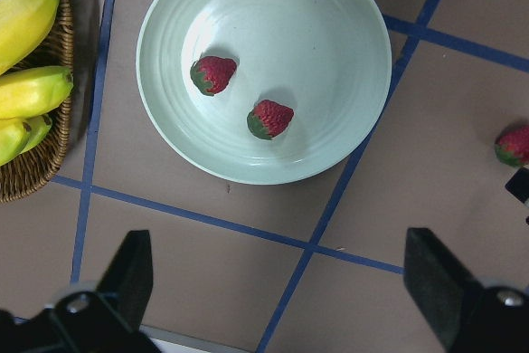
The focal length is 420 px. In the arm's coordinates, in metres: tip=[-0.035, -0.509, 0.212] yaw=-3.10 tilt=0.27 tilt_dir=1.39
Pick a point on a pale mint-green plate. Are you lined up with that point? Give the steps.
Pale mint-green plate: pixel (274, 6)
Spot straight below the gripper: (280, 64)
Gap right in the image: about -0.005 m
Gap up in the image: about 0.046 m
Image right, in the arm's axes = (cos(yaw), sin(yaw)) = (cos(-3.10), sin(-3.10)) = (-0.999, -0.042)
Image up, in the arm's axes = (-sin(yaw), cos(yaw)) = (0.042, -0.999)
Move = gap right * image right + gap up * image up = -0.005 * (-0.999, -0.042) + 0.046 * (0.042, -0.999) = (0.007, -0.046) m
New position = tip + move = (-0.035, -0.509) + (0.007, -0.046) = (-0.028, -0.555) m
Length of the move = sqrt(0.007^2 + (-0.046)^2) = 0.047 m
Lined up (within 0.02 m)? 0.047 >= 0.02, so no
